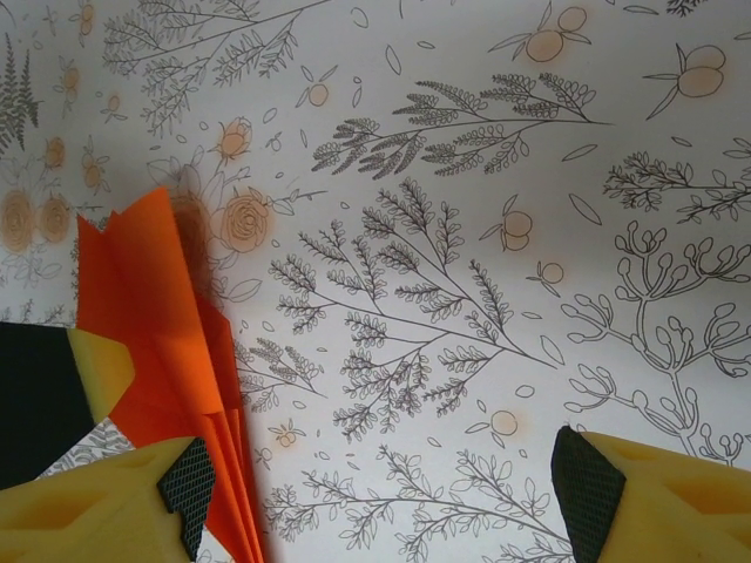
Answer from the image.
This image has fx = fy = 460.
> How far do I need to slide sideways to line up with the orange paper located at column 139, row 302?
left: 4.7 in
> How far must the jaws travel forward to reach the level of the orange paper located at column 139, row 302?
5.1 in
